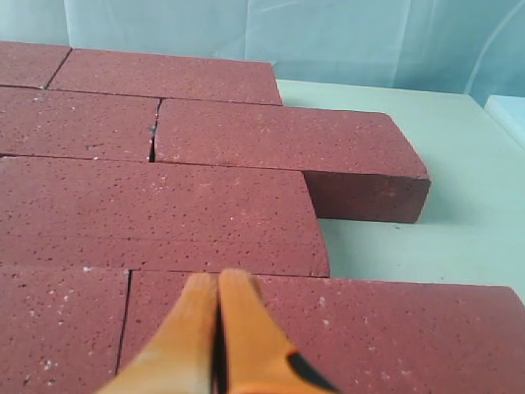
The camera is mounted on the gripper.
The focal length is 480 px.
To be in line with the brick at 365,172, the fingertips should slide 4.8 inches to the right.
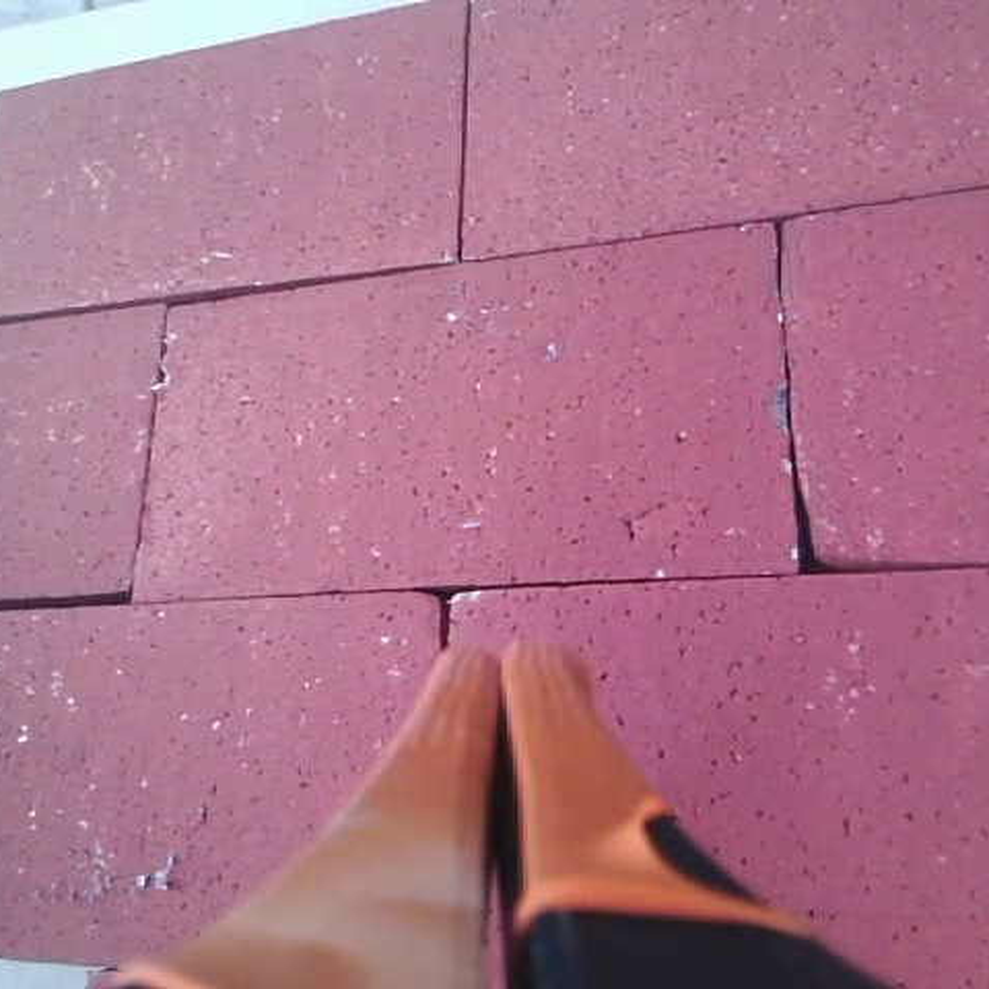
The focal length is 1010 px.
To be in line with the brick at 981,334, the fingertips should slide 5.7 inches to the right.
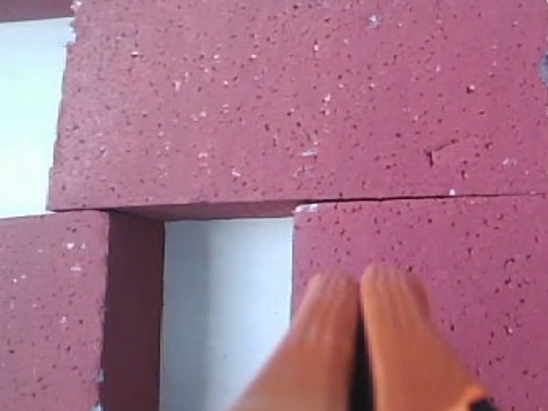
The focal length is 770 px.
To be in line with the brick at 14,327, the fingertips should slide 6.3 inches to the left.
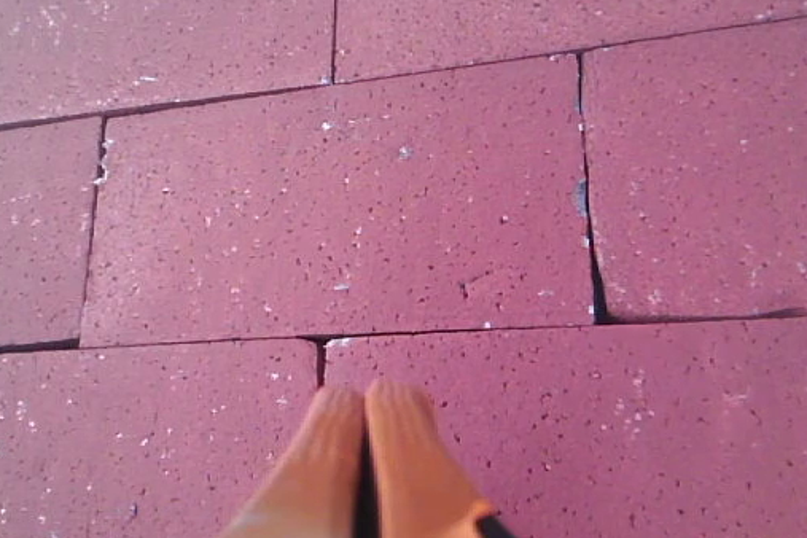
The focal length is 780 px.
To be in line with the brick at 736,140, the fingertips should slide 5.7 inches to the right.
